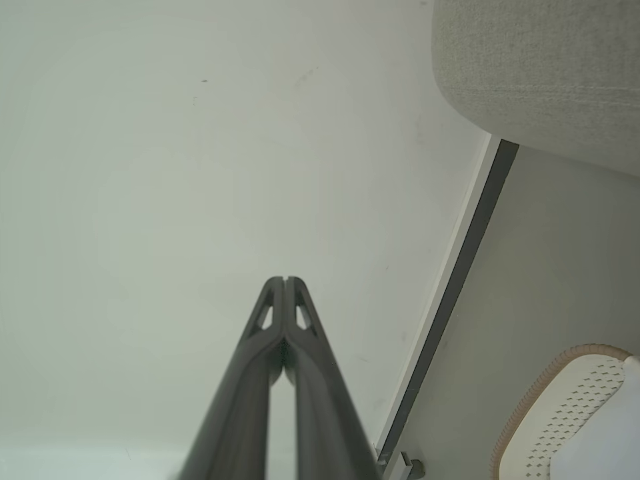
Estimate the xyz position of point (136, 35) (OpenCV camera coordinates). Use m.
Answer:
(-0.283, -0.317, 0.494)

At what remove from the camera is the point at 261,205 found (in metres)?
0.642

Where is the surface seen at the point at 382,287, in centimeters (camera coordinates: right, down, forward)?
(14.4, 11.0, 77.2)

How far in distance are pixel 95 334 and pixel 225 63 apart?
0.648 m

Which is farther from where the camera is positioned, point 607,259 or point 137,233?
point 137,233

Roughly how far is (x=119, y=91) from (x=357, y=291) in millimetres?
605

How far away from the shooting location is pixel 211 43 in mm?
518

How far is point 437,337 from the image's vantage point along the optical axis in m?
0.861

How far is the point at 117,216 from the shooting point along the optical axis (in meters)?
0.601

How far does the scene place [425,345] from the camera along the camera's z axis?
861mm

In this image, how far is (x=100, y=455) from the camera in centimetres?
87.1

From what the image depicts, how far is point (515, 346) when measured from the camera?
636 mm

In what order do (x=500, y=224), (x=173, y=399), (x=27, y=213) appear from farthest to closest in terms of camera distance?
(x=173, y=399), (x=500, y=224), (x=27, y=213)

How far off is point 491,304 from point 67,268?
0.892m

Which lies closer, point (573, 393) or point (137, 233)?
point (573, 393)

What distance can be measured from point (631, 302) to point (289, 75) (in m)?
0.600

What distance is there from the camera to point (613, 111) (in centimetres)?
18.9

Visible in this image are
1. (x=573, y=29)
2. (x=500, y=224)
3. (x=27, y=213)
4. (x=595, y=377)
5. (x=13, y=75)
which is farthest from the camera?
(x=500, y=224)

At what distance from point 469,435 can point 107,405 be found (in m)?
0.914

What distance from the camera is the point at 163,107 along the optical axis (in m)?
0.542

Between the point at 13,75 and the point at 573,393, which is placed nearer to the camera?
the point at 573,393

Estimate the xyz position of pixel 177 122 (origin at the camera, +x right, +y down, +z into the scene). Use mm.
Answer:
(-245, -203, 555)

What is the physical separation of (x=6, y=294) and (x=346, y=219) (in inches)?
29.38
